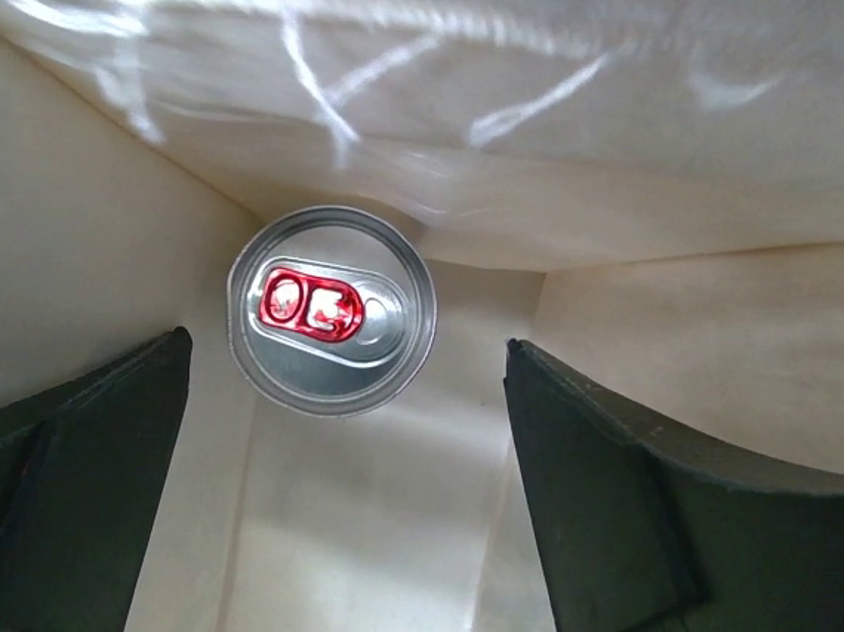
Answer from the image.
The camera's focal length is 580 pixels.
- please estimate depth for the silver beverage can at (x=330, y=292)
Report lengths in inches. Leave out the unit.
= 5.4
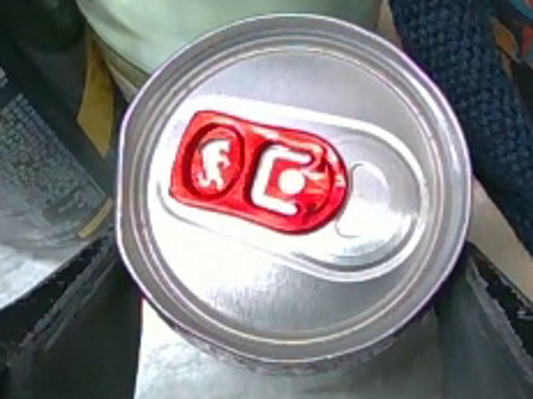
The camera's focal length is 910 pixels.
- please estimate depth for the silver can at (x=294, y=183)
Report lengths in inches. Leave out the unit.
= 4.9
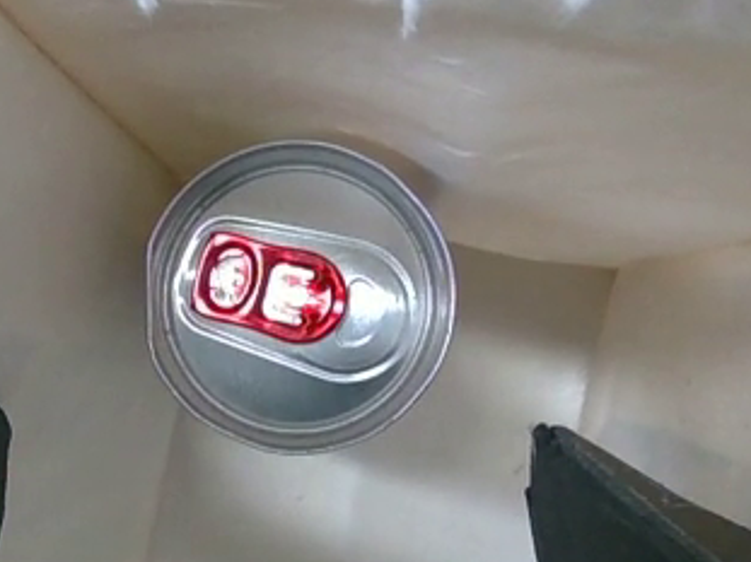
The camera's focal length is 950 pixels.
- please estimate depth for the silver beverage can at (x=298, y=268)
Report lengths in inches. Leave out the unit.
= 6.0
